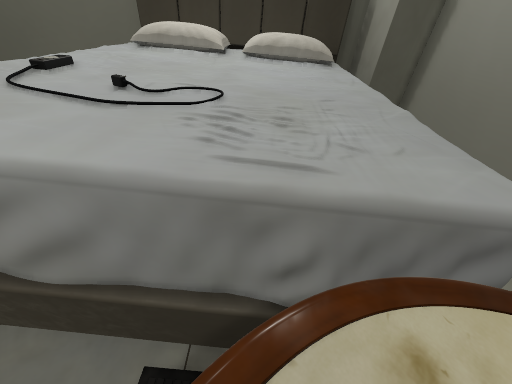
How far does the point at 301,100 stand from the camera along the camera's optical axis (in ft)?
2.504

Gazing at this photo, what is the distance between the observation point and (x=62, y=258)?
1.393 ft

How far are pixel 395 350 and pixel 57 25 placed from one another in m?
2.967

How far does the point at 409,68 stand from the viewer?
1.596 metres

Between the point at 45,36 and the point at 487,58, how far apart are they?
318.1 centimetres

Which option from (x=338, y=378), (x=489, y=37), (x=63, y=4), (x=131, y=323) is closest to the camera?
(x=338, y=378)

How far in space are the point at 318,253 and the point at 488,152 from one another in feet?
3.948

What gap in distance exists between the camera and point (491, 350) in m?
0.174

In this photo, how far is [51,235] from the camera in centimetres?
39.3

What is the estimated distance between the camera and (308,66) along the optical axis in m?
1.443

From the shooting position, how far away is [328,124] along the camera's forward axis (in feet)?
2.010

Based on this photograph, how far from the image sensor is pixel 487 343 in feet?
0.584

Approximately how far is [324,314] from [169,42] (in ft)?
5.993

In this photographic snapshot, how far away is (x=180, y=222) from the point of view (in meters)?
0.380

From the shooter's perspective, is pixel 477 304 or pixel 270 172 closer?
pixel 477 304

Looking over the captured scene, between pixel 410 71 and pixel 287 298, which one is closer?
pixel 287 298

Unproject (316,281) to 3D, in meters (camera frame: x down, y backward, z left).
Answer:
(0.163, -0.414, -0.110)

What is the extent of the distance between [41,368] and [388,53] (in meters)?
2.201

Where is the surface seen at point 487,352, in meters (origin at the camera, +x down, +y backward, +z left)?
(0.122, -0.173, -0.176)

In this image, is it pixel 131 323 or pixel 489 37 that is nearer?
pixel 131 323

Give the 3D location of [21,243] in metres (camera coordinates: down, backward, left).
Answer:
(0.091, -0.403, 0.415)

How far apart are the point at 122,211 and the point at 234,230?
0.188 meters

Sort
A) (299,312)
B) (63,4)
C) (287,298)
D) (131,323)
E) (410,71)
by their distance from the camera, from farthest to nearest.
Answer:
(63,4)
(410,71)
(131,323)
(287,298)
(299,312)
